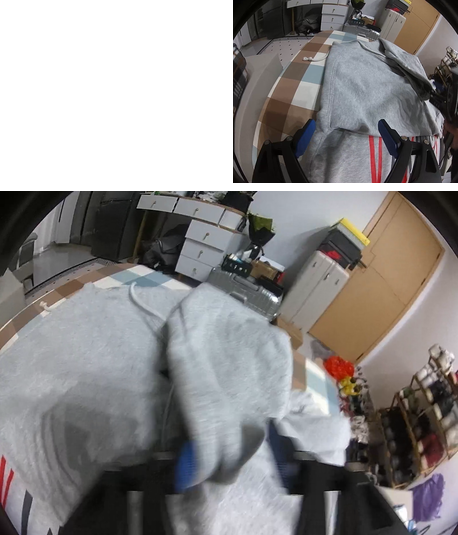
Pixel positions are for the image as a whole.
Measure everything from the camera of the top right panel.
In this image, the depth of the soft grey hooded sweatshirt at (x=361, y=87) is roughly 0.19 m.
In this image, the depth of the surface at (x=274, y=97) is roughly 0.16 m.
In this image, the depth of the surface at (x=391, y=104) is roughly 0.18 m.
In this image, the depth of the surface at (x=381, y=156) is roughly 0.13 m.
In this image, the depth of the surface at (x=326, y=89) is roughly 0.17 m.
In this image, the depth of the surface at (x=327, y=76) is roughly 0.19 m.
